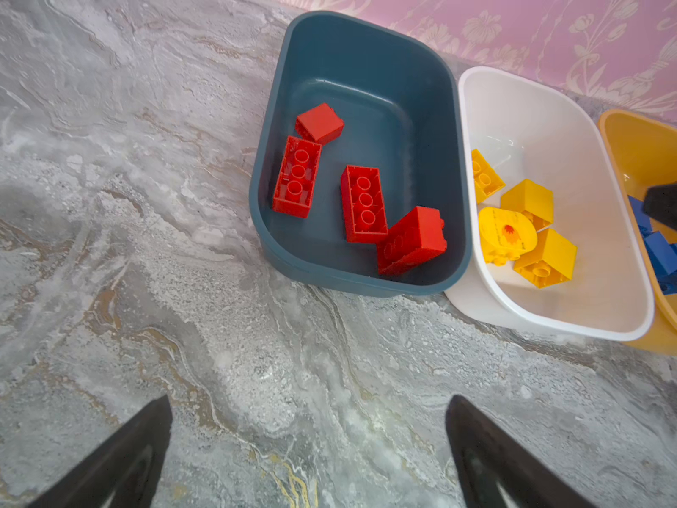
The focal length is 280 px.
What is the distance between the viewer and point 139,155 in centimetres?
23.0

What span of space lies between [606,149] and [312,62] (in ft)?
1.008

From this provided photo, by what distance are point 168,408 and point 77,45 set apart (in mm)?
343

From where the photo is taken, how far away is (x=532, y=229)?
0.290 metres

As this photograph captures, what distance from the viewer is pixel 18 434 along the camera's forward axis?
153 mm

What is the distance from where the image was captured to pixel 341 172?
11.19 inches

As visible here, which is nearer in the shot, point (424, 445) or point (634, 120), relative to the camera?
point (424, 445)

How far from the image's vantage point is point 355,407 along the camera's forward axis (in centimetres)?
22.0

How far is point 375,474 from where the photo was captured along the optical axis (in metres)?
0.209

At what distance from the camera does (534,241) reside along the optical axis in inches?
11.25

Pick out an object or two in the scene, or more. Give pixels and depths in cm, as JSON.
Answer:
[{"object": "teal tub", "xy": [367, 88], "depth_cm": 32.2}]

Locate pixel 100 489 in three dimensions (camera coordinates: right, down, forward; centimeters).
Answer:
(-5.4, 5.0, 6.0)

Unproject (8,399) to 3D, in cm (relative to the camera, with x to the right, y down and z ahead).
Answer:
(-20.4, 8.4, 15.6)

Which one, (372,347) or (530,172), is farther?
(530,172)

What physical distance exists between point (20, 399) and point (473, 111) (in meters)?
0.460

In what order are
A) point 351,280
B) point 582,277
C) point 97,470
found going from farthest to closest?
point 582,277 → point 351,280 → point 97,470

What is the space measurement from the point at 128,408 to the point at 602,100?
74.7 centimetres

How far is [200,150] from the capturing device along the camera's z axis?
0.817 ft
